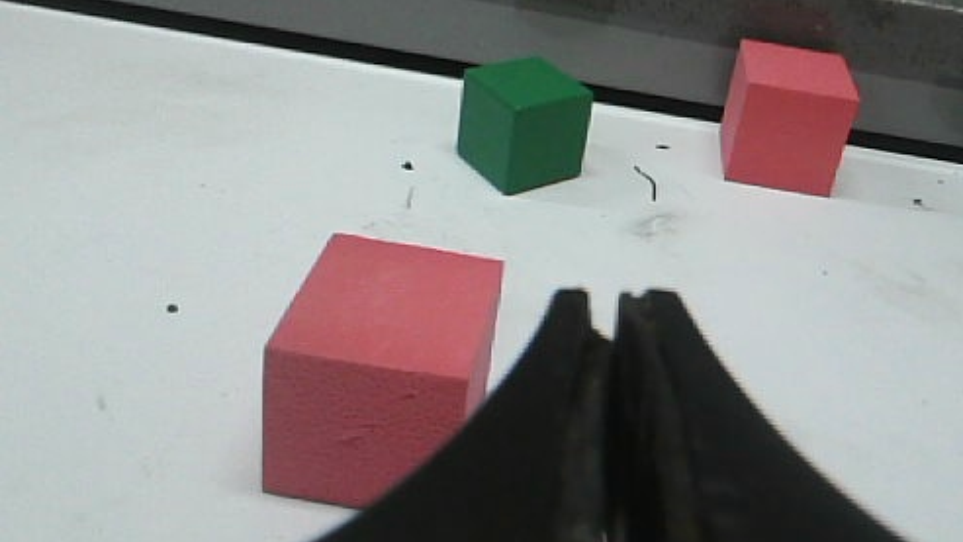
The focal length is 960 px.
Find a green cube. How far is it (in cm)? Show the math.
Location: (521, 110)
Endpoints: (517, 192), (530, 57)
Span in the image = √((530 − 517)² + (192 − 57)²) = 136 px
Real span ≈ 7.0 cm
Distance from the camera = focal length × real span ÷ span in the image = 960 × 7.0 ÷ 136 = 49.4 cm
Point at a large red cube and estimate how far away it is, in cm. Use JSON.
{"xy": [378, 349], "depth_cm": 27.6}
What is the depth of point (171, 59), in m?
0.54
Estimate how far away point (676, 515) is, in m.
0.07
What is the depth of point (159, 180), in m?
0.43
